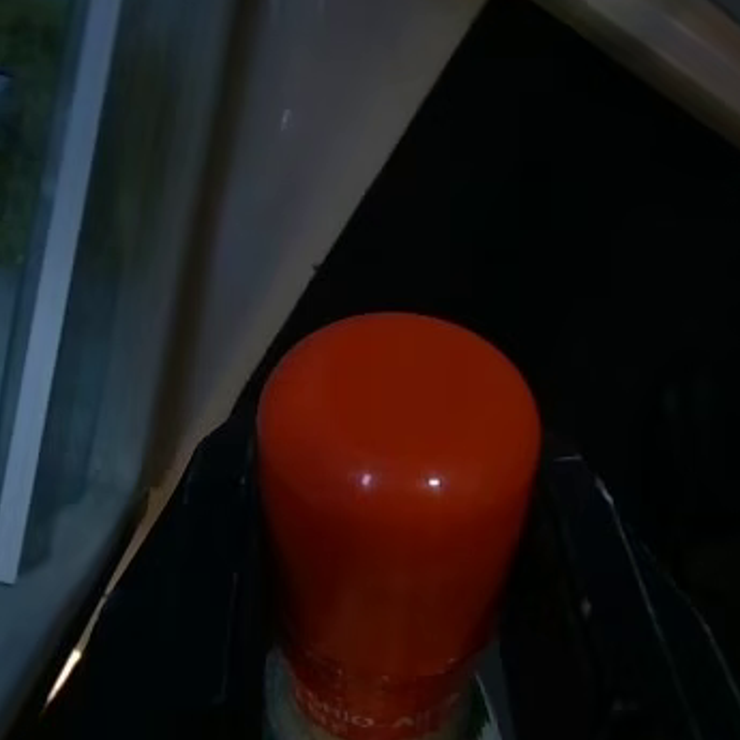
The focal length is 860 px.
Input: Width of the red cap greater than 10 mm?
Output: Yes
